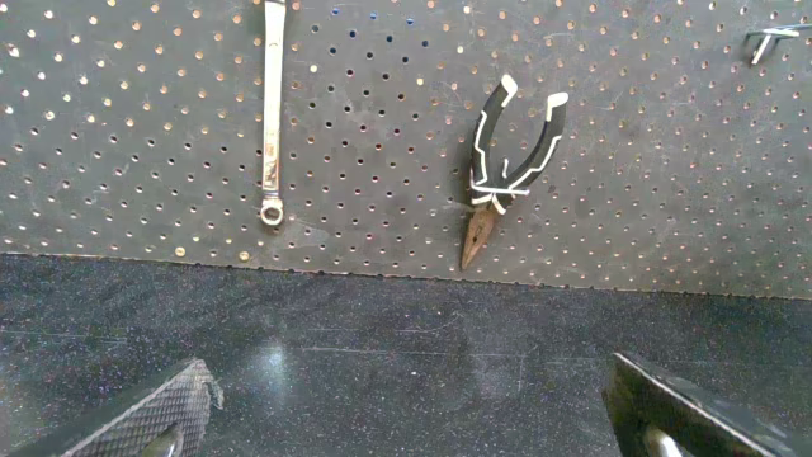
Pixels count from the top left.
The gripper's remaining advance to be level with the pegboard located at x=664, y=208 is 0.280m.
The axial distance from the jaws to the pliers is 0.222m.
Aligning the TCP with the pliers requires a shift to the right.
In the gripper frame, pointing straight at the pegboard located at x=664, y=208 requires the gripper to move down.
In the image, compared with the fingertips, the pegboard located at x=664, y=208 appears higher.
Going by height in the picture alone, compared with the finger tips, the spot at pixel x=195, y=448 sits lower.
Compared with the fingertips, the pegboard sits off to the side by 0.221m to the right.
